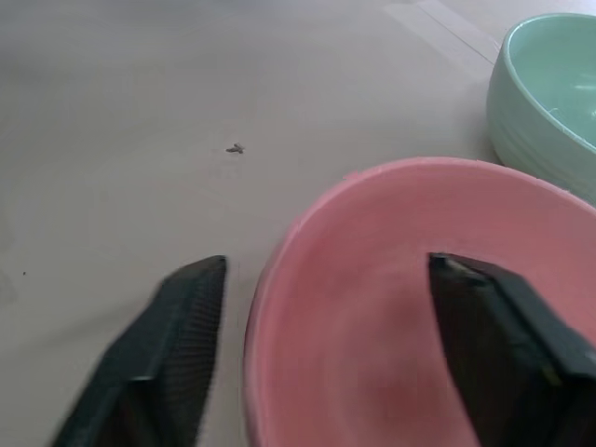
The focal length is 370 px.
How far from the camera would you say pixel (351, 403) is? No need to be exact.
11 centimetres
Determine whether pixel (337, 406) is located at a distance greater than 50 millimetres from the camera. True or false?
True
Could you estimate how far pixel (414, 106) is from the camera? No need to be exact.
23 centimetres
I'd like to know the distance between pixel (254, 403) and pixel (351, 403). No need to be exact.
5 centimetres
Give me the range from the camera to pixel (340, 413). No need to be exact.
11 centimetres
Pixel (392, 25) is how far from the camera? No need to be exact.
28 centimetres
